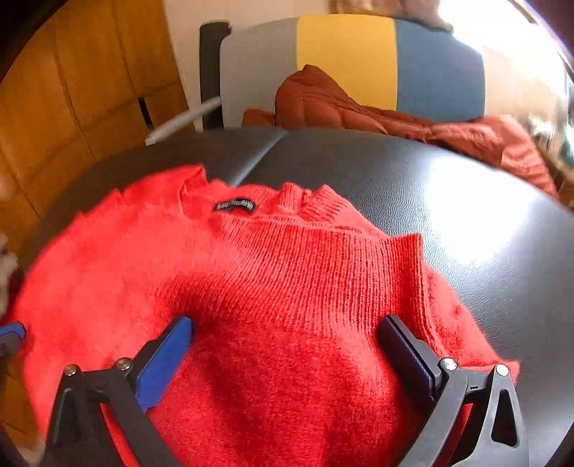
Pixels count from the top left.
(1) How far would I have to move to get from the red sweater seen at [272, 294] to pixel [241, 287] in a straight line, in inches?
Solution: Approximately 0.7 inches.
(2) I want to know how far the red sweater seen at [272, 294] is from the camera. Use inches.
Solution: Approximately 4.5 inches.
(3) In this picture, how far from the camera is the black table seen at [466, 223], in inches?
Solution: Approximately 6.7 inches.
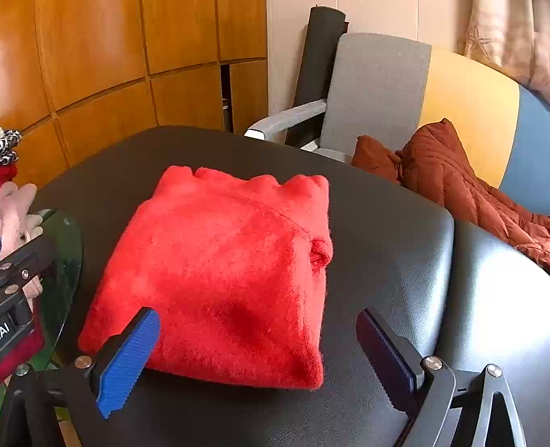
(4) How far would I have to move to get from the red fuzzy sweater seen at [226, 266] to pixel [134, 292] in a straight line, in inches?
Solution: Approximately 3.6 inches.
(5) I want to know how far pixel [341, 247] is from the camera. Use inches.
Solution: Approximately 12.2 inches.
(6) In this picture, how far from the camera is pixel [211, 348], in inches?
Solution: Approximately 6.7 inches.
